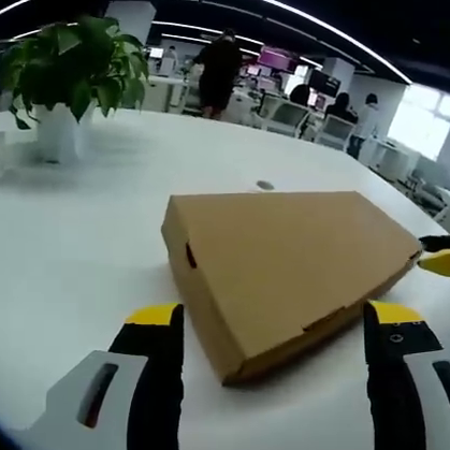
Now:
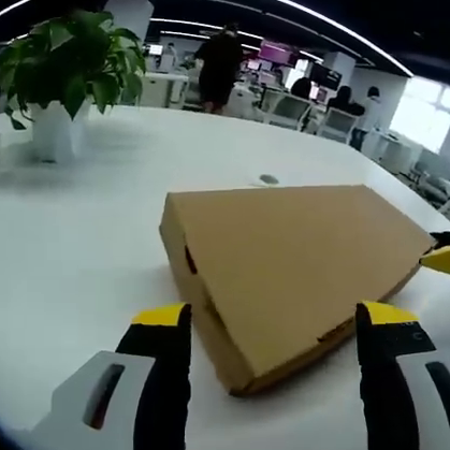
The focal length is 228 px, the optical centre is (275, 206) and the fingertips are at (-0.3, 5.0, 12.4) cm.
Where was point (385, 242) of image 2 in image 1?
[372, 244]
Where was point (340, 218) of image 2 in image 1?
[330, 222]
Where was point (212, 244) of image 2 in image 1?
[212, 242]
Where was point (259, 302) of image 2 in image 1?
[253, 293]
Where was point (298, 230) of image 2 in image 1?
[289, 232]
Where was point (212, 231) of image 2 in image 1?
[212, 231]
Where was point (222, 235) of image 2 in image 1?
[221, 235]
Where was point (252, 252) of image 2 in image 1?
[248, 250]
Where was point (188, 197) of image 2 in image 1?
[190, 199]
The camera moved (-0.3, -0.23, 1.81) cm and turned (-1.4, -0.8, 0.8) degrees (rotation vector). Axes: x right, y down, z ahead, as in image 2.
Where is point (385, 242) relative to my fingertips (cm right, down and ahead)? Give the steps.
Same point in image 1: (372, 244)
Lens distortion: too large to triangulate
Depth by eye ≈ 20.7 cm
Right of the camera ≈ 10.9 cm
Down from the camera ≈ 3.6 cm
Offset = (right, down, depth) - fingertips = (10.9, 3.6, 20.7) - (-0.3, 5.0, 12.4) = (11.2, -1.4, 8.3) cm
Between the fingers? no
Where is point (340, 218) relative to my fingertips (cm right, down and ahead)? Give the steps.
Same point in image 1: (330, 222)
Lens distortion: small
Corrected for the turn = (330, 222) rotated by (1.4, 0.8, -0.8) degrees = (333, 216)
Disparity in x = 333 - 340 = -7 px, too small to triangulate
Depth by eye ≈ 21.3 cm
Right of the camera ≈ 6.3 cm
Down from the camera ≈ 1.2 cm
Offset = (right, down, depth) - fingertips = (6.3, 1.2, 21.3) - (-0.3, 5.0, 12.4) = (6.6, -3.8, 8.9) cm
Between the fingers? no
